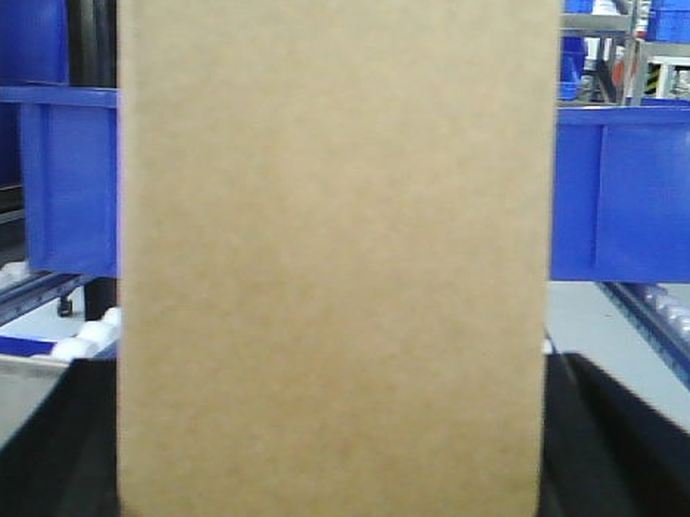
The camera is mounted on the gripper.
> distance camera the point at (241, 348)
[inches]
Close to 3.2 inches.
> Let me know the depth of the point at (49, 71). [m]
That's 1.077 meters.
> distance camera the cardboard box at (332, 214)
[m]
Depth: 0.079 meters.
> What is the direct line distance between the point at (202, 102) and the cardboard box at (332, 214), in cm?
Close to 1.8 centimeters.
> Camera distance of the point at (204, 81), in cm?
The point at (204, 81) sits about 7.5 centimeters away.
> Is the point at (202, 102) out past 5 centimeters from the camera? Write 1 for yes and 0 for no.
1
